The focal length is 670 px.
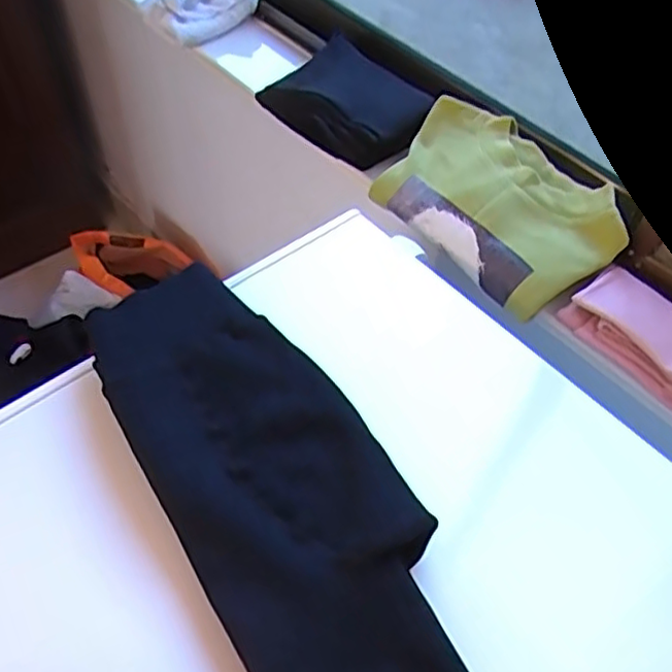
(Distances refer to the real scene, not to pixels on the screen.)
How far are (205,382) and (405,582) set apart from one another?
0.246m

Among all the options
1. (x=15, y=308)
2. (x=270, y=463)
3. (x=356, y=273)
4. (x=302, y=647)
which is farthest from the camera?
(x=15, y=308)

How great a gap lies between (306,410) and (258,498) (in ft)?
0.291

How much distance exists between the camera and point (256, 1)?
3.888 feet

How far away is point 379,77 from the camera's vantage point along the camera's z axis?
40.62 inches

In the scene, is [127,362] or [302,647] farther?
[127,362]

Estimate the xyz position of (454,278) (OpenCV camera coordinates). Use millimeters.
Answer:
(143, -69, 810)

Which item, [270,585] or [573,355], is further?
[573,355]

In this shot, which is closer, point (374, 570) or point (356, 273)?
point (374, 570)

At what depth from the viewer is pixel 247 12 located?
119.5cm

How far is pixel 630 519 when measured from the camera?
1.247 m

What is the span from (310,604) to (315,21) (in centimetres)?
117.9

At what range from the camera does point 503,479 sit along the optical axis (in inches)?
51.35

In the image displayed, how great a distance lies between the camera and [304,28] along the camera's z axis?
1339mm

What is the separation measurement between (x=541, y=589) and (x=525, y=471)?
23.2cm

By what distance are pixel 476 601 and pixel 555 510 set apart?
9.51 inches

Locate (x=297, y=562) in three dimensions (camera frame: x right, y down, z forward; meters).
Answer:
(-0.030, 0.173, 0.514)

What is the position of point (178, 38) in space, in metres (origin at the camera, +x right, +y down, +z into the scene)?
(-0.257, -0.486, 1.095)

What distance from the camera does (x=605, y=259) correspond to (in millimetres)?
766

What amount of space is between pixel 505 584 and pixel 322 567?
94.3 centimetres

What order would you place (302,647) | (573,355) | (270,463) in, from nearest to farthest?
1. (302,647)
2. (270,463)
3. (573,355)

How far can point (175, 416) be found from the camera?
22.84 inches

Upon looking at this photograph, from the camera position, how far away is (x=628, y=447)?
1.228m
